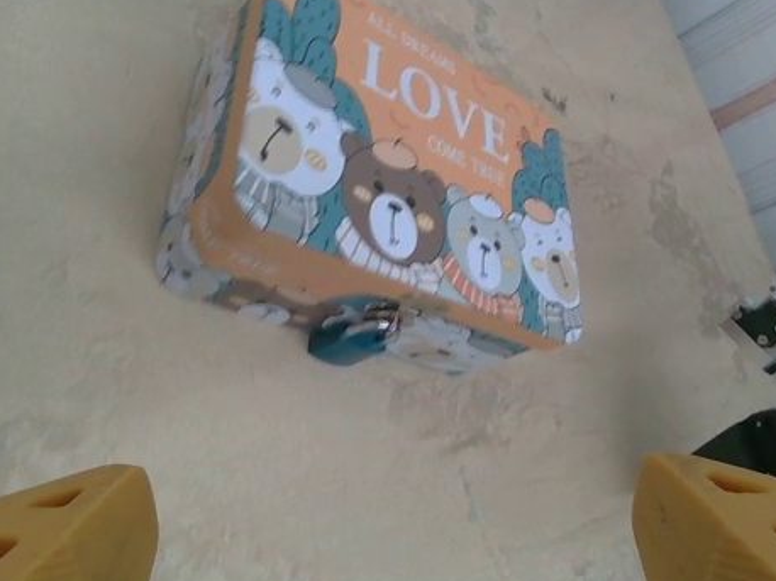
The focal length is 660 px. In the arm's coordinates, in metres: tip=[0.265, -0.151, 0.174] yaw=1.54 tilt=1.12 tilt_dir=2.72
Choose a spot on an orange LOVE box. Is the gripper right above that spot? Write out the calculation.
Orange LOVE box: pixel (361, 170)
Where the gripper would land: (65, 557)
Gap right in the image ≈ 0.054 m
Gap up in the image ≈ 0.130 m
Image right, in the arm's axes = (cos(yaw), sin(yaw)) = (cos(1.54), sin(1.54)) = (0.031, 1.000)
Image up, in the arm's axes = (-sin(yaw), cos(yaw)) = (-1.000, 0.031)
Move = gap right × image right + gap up × image up = 0.054 × (0.031, 1.000) + 0.130 × (-1.000, 0.031) = (-0.128, 0.058) m
Target = tip + move = (0.265, -0.151) + (-0.128, 0.058) = (0.137, -0.093) m
Distance to move = √((-0.128)² + 0.058²) = 0.141 m
Lined up (within 0.02 m)? 0.141 ≥ 0.02, so no
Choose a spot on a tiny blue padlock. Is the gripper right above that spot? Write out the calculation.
Tiny blue padlock: pixel (346, 343)
Where the gripper would land: (65, 557)
Gap right in the image ≈ 0.086 m
Gap up in the image ≈ 0.087 m
Image right, in the arm's axes = (cos(yaw), sin(yaw)) = (cos(1.54), sin(1.54)) = (0.031, 1.000)
Image up, in the arm's axes = (-sin(yaw), cos(yaw)) = (-1.000, 0.031)
Move = gap right × image right + gap up × image up = 0.086 × (0.031, 1.000) + 0.087 × (-1.000, 0.031) = (-0.084, 0.089) m
Target = tip + move = (0.265, -0.151) + (-0.084, 0.089) = (0.181, -0.062) m
Distance to move = √((-0.084)² + 0.089²) = 0.122 m
Lined up (within 0.02 m)? 0.122 ≥ 0.02, so no
